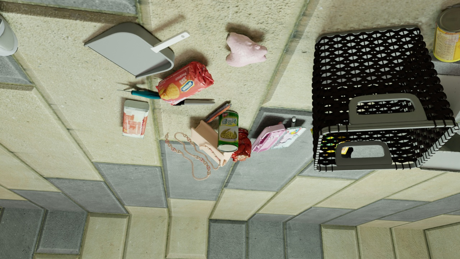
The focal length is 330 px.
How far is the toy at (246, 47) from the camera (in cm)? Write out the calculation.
Opposite edges: (225, 58), (266, 58)
Physical size ≈ 9.2 cm
Size in pixels = 266 − 225 = 41 px
Depth = focal length × physical size ÷ size in pixels = 330 × 9.2 ÷ 41 = 74.0 cm
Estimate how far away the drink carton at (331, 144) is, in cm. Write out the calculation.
Opposite edges: (318, 140), (350, 140)
Physical size ≈ 11.6 cm
Size in pixels = 350 − 318 = 32 px
Depth = focal length × physical size ÷ size in pixels = 330 × 11.6 ÷ 32 = 119.6 cm
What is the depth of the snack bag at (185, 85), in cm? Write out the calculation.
Opposite edges: (159, 96), (207, 70)
Physical size ≈ 14.3 cm
Size in pixels = √((207 − 159)² + (96 − 70)²) = 55 px
Depth = focal length × physical size ÷ size in pixels = 330 × 14.3 ÷ 55 = 85.8 cm
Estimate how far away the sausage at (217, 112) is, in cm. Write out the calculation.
Opposite edges: (204, 121), (230, 102)
Physical size ≈ 10.3 cm
Size in pixels = √((230 − 204)² + (121 − 102)²) = 32 px
Depth = focal length × physical size ÷ size in pixels = 330 × 10.3 ÷ 32 = 106.2 cm
